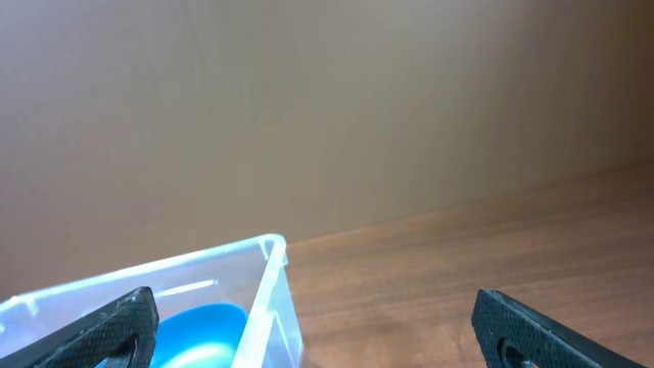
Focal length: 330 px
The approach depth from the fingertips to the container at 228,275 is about 23.9 cm.
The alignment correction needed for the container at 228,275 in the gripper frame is 11.5 cm left and 19.2 cm down.
